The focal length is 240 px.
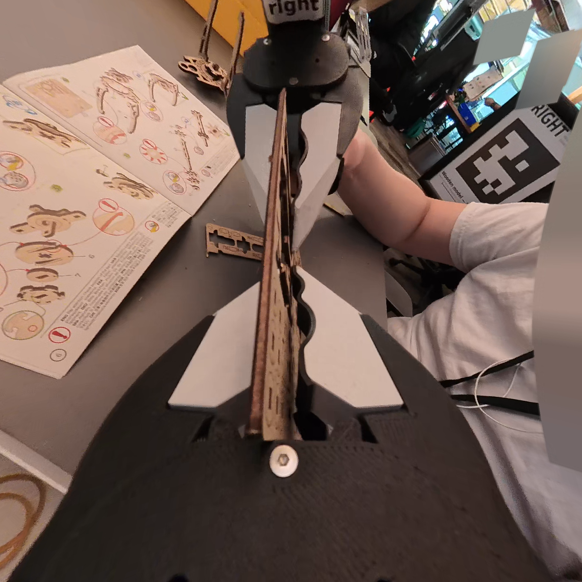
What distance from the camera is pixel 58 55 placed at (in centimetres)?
19.9

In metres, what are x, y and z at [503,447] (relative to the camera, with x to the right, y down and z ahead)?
(0.216, 0.159, 0.248)

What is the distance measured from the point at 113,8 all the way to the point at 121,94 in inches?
5.13

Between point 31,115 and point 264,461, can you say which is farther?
point 31,115

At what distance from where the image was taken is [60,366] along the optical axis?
0.427ft

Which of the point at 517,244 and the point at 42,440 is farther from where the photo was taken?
the point at 517,244

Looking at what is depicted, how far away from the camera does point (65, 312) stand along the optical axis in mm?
136

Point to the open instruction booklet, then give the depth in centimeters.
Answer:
(94,188), 16.0 centimeters

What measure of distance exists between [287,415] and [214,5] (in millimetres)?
400

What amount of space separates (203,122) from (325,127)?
18.8cm

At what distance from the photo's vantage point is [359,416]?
63 millimetres

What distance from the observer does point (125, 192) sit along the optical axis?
6.78 inches

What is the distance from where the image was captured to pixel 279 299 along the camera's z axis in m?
0.09

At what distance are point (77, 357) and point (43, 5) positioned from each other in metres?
0.30

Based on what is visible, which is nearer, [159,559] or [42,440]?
[159,559]

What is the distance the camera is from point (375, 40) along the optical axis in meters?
1.59

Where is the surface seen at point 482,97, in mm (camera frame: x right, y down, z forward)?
(3110, -3149, 3967)

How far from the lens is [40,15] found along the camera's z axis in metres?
0.20
